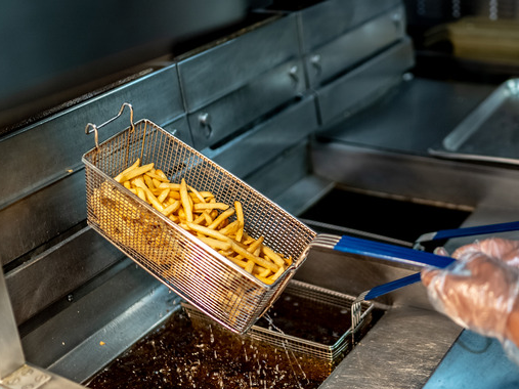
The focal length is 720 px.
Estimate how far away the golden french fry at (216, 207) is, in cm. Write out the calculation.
Endpoints: (193, 207), (233, 207)
True size: about 8.2 cm
Size in the image = 233 - 193 = 40 px
Depth = focal length * true size / size in the image = 720 * 8.2 / 40 = 147.6 cm
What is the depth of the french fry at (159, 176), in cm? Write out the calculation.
Endpoints: (145, 174), (169, 181)
True size: about 5.1 cm
Size in the image = sqrt((169 - 145)^2 + (181 - 174)^2) = 25 px
Depth = focal length * true size / size in the image = 720 * 5.1 / 25 = 146.9 cm
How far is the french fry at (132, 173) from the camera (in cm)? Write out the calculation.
Endpoints: (116, 180), (153, 164)
True size: about 8.0 cm
Size in the image = sqrt((153 - 116)^2 + (180 - 164)^2) = 40 px
Depth = focal length * true size / size in the image = 720 * 8.0 / 40 = 144.0 cm
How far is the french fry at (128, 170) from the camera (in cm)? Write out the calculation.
Endpoints: (116, 181), (140, 160)
True size: about 6.3 cm
Size in the image = sqrt((140 - 116)^2 + (181 - 160)^2) = 32 px
Depth = focal length * true size / size in the image = 720 * 6.3 / 32 = 141.8 cm
